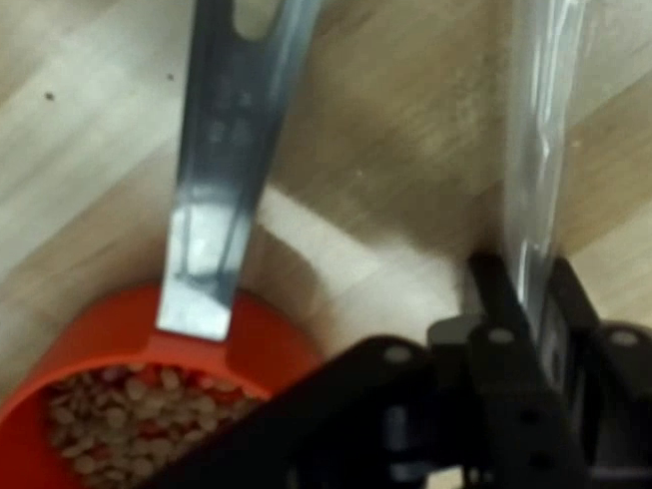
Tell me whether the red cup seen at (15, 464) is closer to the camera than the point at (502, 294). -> no
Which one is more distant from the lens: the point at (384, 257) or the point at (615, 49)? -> point at (384, 257)
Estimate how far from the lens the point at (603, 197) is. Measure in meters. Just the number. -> 0.161
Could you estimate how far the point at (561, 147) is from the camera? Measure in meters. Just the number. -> 0.156
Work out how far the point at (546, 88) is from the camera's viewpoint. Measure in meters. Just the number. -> 0.150
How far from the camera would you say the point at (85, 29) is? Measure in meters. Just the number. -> 0.152
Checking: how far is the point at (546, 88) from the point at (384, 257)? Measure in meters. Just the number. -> 0.053
